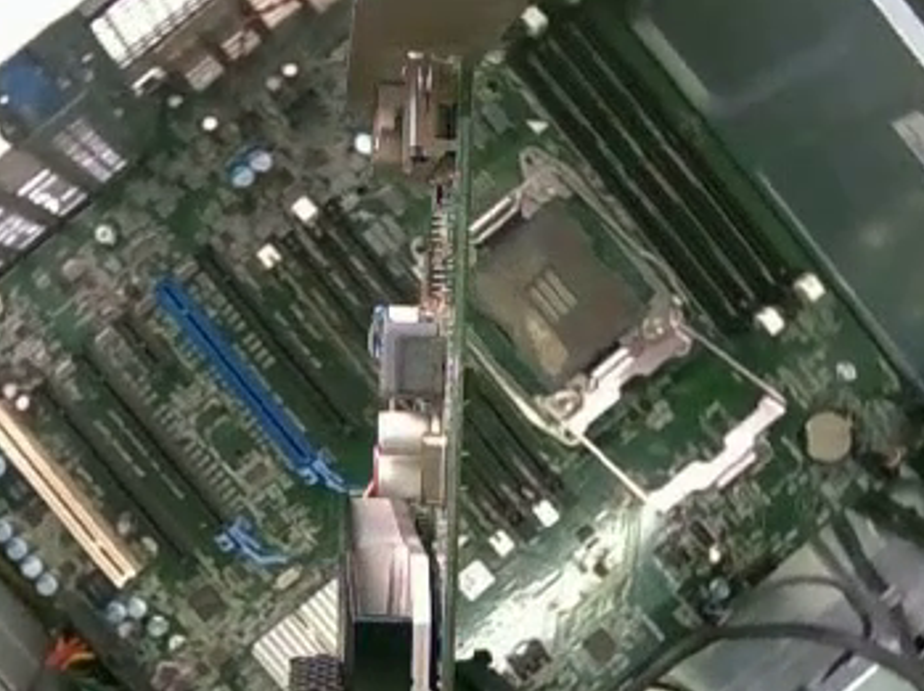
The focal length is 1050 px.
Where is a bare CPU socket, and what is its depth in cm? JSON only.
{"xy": [573, 289], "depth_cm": 41.1}
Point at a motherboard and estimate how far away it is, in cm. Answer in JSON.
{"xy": [297, 332], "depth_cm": 41.0}
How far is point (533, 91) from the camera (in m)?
0.411
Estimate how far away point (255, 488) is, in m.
0.411
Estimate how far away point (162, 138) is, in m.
0.408
